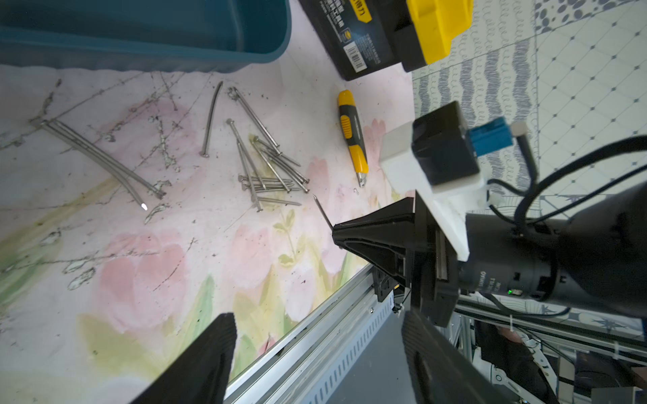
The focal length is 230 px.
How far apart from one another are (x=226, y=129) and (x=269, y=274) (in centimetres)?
15.7

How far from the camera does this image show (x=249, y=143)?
248mm

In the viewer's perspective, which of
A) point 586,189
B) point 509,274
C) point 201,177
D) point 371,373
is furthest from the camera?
point 586,189

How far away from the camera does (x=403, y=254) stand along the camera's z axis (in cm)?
17.6

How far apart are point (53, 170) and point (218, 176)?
10.5 centimetres

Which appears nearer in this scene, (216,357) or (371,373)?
(216,357)

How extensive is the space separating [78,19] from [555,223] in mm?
347

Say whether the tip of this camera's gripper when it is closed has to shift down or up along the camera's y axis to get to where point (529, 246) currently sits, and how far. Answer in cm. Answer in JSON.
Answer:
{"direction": "up", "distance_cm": 1.9}

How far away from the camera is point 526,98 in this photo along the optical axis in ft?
1.820

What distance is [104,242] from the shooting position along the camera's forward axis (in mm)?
160

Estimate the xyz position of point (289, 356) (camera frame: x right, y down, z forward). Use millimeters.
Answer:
(-37, 188, 284)

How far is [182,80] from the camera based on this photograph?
20.0 centimetres

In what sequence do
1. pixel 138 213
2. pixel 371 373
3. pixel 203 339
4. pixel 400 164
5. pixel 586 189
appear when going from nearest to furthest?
pixel 203 339, pixel 400 164, pixel 138 213, pixel 371 373, pixel 586 189

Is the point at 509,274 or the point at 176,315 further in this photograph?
the point at 176,315

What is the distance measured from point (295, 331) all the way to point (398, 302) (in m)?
0.321

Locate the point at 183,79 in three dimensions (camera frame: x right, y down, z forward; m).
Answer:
(-0.120, -0.097, 0.201)

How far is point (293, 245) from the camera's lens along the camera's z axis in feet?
0.965

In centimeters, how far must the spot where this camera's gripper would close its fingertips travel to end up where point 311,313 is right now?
24.4

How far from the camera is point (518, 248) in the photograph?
0.504ft

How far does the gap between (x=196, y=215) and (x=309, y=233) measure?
5.97 inches

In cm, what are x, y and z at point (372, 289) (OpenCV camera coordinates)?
(10.4, 16.9, 44.2)

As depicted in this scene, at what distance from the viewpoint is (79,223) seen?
151 mm

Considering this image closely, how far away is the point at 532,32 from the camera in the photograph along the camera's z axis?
52.9 centimetres

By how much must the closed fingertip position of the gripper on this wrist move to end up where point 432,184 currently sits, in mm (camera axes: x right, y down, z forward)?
(65, -57, 34)

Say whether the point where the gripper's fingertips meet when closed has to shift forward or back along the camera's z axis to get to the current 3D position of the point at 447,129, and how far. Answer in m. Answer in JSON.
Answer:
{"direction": "forward", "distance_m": 0.018}

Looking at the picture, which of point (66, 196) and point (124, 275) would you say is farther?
point (124, 275)

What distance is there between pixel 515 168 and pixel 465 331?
0.854m
